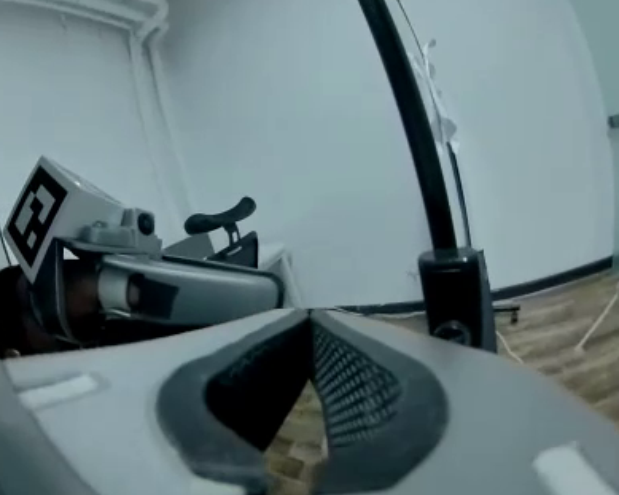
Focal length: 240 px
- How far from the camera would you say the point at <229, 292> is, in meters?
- 0.134 m.
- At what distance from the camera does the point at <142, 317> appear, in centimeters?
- 12.6 cm.
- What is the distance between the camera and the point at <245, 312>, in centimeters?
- 13.8 cm.
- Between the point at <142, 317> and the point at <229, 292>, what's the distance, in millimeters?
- 55 mm.
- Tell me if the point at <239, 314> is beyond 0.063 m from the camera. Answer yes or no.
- Yes.
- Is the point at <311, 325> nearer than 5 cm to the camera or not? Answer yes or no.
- No.
